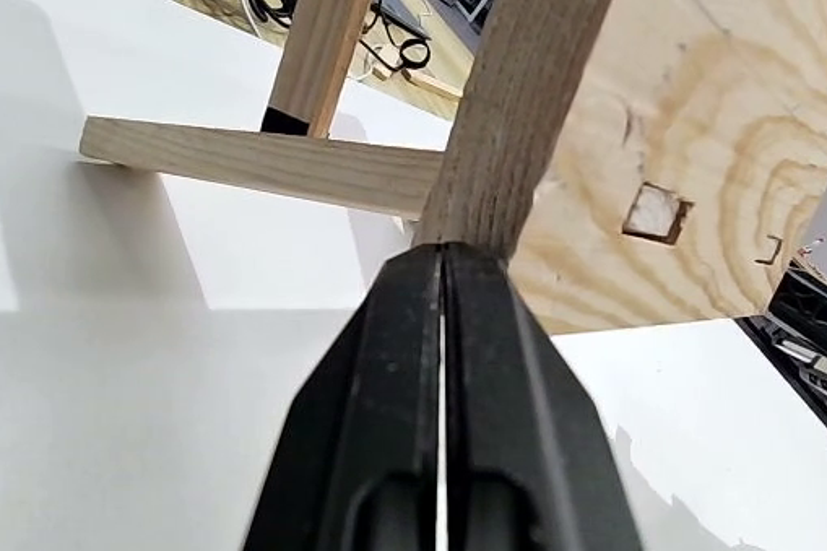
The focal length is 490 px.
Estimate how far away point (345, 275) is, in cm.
28.2
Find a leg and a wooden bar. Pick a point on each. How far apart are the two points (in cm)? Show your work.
Leg: pixel (556, 38), depth: about 9.0 cm
Wooden bar: pixel (254, 163), depth: about 15.3 cm
Difference in the image plane: about 8.1 cm
Depth difference = 15.3 - 9.0 = 6.3 cm
Straight-line distance = sqrt(difference in the image plane^2 + depth difference^2) = sqrt(8.1^2 + 6.3^2) = 10.3 cm
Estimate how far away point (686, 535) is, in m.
0.332
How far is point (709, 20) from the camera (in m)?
0.103
